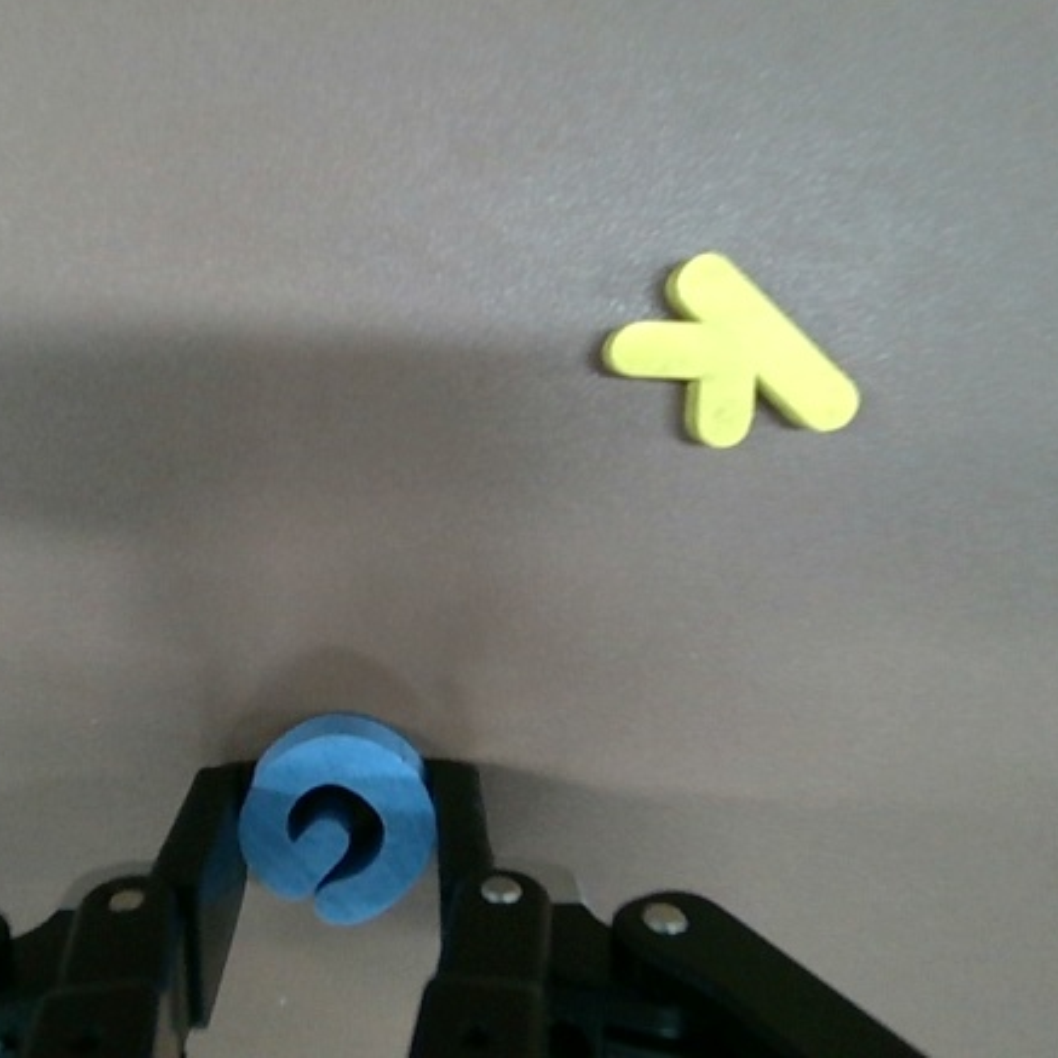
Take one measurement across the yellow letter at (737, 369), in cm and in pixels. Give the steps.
Physical span ≈ 2.1 cm
Endpoints: (684, 425), (787, 317)
Apparent span = √((787 − 684)² + (425 − 317)²) = 149 px
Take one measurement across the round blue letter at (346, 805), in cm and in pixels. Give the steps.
Physical span ≈ 3.0 cm
Endpoints: (296, 900), (388, 727)
Apparent span = √((388 − 296)² + (900 − 727)²) = 196 px
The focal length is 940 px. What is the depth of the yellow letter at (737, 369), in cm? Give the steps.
Distance = focal length × physical span / apparent span = 940 × 2.1 / 149 = 13.2 cm
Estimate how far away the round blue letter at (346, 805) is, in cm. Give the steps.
Distance = focal length × physical span / apparent span = 940 × 3.0 / 196 = 14.4 cm
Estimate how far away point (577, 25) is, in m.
0.137
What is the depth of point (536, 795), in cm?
15.4
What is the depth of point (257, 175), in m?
0.142
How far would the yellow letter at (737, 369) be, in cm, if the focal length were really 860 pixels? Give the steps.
Distance = focal length × physical span / apparent span = 860 × 2.1 / 149 = 12.1 cm
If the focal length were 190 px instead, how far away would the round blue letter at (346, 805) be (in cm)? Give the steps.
Distance = focal length × physical span / apparent span = 190 × 3.0 / 196 = 2.9 cm
